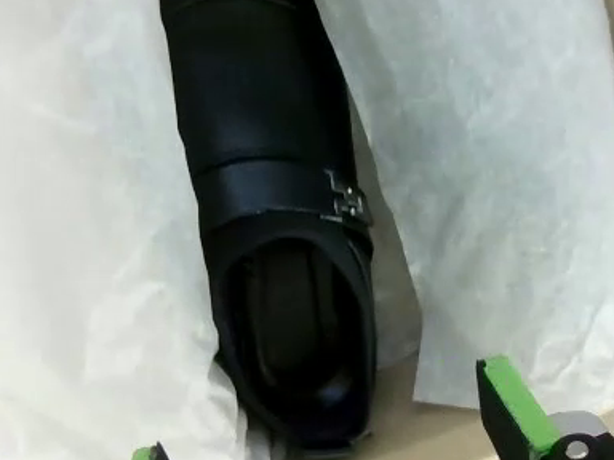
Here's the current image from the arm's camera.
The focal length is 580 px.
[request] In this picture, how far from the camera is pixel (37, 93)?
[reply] 169 mm
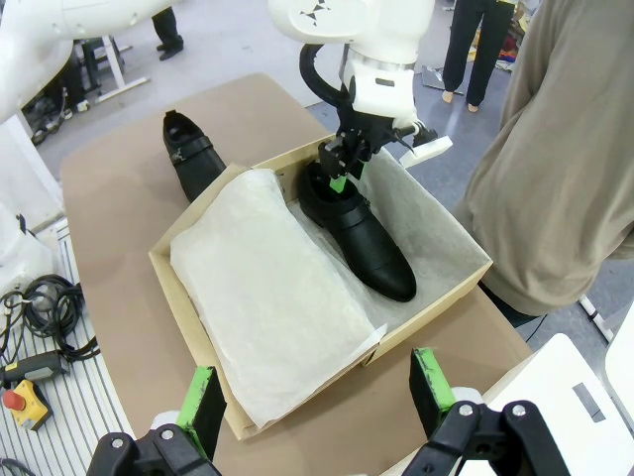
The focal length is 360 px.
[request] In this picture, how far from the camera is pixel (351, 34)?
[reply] 315 mm
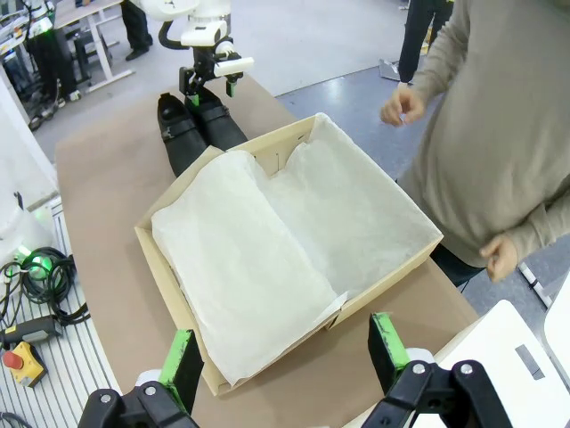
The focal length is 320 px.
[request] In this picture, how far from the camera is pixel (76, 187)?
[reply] 654 mm
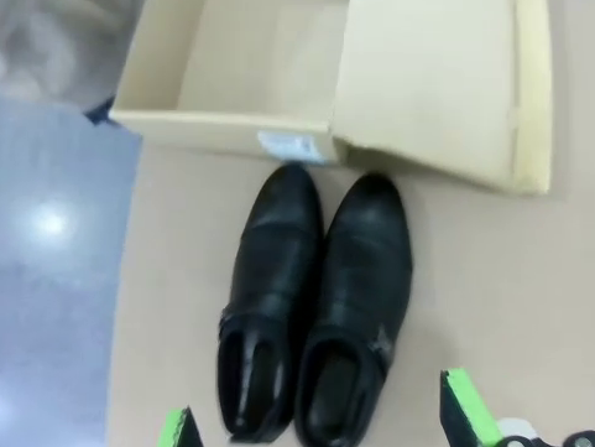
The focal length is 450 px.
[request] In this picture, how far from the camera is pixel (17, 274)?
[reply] 1650 mm
